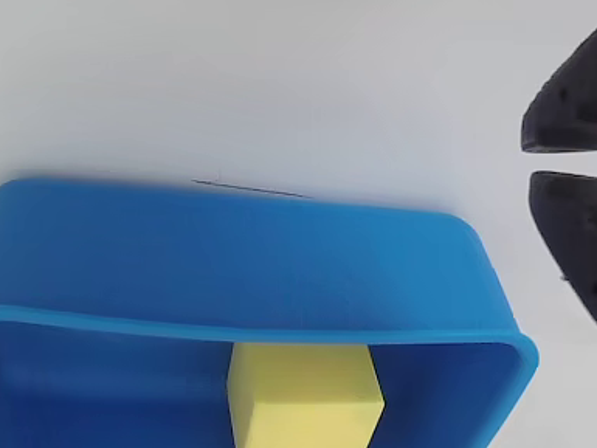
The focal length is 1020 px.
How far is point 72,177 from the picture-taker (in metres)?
0.286

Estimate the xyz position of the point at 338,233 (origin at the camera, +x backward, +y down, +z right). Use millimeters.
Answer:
(-285, 3, 11)

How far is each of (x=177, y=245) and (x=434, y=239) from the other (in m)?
0.078

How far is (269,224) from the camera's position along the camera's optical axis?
281 millimetres

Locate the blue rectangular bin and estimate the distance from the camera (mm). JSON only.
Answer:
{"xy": [227, 268], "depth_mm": 259}

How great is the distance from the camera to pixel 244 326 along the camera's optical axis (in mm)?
242

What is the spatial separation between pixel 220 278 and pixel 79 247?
0.035 m

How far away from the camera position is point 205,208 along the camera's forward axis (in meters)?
0.280

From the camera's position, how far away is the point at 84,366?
1.127 feet

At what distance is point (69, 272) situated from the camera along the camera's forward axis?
242 mm

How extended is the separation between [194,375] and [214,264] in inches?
4.28

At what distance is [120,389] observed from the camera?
35.4cm

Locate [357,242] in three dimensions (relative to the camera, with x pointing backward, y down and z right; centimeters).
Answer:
(-28.4, 0.5, 1.6)

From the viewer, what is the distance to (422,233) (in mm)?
297

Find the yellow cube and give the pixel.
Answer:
[303,414]

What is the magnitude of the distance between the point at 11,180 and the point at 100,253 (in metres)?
0.049
